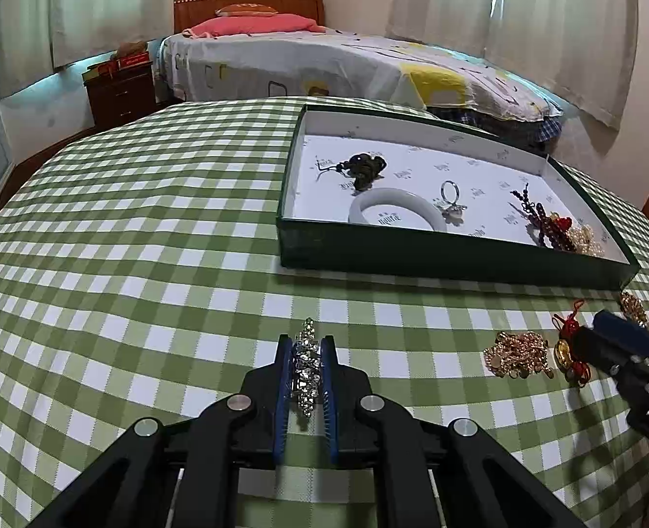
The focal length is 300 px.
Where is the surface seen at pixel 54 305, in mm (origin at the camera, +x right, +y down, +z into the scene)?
(-171, 25, 132)

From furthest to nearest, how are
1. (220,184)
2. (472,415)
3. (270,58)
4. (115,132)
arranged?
(270,58) → (115,132) → (220,184) → (472,415)

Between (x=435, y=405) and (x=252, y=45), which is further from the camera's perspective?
(x=252, y=45)

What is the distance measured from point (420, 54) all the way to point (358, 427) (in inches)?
49.85

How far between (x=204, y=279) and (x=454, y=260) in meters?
0.143

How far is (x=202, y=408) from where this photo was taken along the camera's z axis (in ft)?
0.362

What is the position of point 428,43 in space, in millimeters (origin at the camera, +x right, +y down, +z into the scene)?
(716, -1470, 1518)

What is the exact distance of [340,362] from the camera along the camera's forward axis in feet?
0.439

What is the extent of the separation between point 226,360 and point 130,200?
175 millimetres

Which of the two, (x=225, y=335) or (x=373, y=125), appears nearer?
(x=225, y=335)

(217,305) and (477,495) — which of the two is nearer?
(477,495)

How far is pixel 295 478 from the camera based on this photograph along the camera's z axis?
0.310 ft

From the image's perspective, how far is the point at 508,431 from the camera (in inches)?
4.31

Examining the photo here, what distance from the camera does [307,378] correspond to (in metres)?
0.117

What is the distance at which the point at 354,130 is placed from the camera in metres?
0.310

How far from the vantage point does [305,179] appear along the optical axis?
0.785ft

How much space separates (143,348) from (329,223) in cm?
11.2

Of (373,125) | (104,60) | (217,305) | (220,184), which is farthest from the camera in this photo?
(104,60)

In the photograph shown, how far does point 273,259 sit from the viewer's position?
175mm

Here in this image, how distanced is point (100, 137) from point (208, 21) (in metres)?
1.943

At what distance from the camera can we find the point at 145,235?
0.181 metres

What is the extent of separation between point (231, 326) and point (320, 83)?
2.137 feet

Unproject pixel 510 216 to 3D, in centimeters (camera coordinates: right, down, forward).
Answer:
(17.3, -4.4, 23.8)
